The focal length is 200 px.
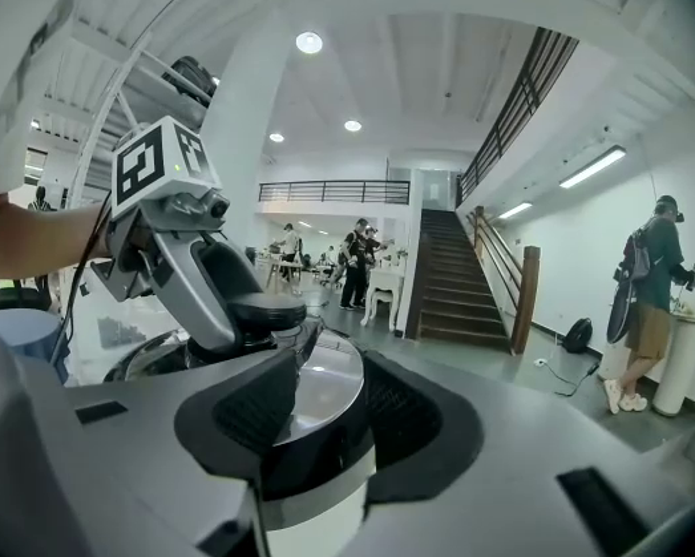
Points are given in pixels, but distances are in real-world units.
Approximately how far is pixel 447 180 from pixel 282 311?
746.2 cm

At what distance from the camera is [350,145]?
625.1 cm

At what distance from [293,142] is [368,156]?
297.8 centimetres

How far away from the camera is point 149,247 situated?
0.342 ft

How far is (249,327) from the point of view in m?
0.13

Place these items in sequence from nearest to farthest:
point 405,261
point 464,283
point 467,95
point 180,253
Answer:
point 180,253 → point 405,261 → point 464,283 → point 467,95

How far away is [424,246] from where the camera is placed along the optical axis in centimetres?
233.7

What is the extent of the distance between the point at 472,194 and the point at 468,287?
247.0 cm

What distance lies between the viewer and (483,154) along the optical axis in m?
3.59

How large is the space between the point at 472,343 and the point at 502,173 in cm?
264.9

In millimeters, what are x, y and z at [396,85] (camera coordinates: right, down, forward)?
(1480, -5080, 3936)

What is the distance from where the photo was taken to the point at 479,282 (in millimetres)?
3165

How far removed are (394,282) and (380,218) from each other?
12.949 ft

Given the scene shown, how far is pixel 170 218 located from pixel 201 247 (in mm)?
34

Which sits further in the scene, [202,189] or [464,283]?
[464,283]

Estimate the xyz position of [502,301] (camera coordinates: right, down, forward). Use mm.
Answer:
(3820, 640, 4401)

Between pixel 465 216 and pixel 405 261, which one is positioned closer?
pixel 405 261

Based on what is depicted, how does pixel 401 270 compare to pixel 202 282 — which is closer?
pixel 202 282

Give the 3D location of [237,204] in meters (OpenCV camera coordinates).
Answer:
(-0.507, -0.336, 0.799)

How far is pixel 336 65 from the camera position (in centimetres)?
328.9

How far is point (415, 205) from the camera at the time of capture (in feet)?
7.70

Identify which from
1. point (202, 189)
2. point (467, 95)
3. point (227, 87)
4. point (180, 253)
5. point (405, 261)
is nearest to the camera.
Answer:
point (180, 253)

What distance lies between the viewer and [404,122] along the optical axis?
5.40m
